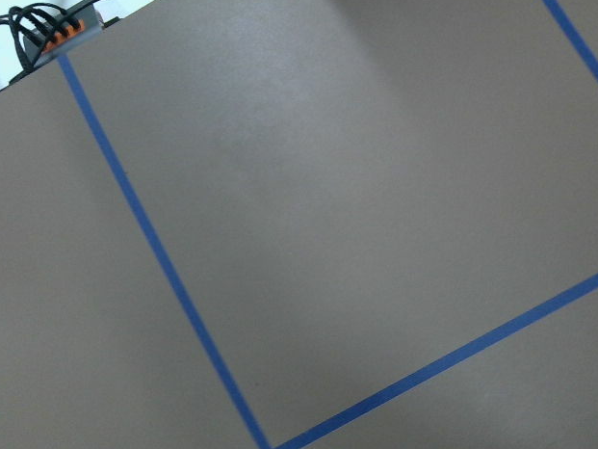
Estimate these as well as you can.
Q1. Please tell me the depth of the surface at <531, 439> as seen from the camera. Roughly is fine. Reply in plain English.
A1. Close to 35 cm.

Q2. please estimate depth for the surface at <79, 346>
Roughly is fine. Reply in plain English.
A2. Approximately 39 cm.

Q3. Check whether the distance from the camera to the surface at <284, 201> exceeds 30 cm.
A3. yep

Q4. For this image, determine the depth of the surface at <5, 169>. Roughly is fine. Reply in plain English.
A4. It's roughly 41 cm from the lens.

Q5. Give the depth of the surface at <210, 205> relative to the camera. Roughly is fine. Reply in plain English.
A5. Its depth is about 39 cm.

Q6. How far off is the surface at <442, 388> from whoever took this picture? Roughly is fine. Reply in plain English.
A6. It's roughly 36 cm from the lens.

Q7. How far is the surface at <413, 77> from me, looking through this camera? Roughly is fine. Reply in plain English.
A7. Looks like 38 cm.

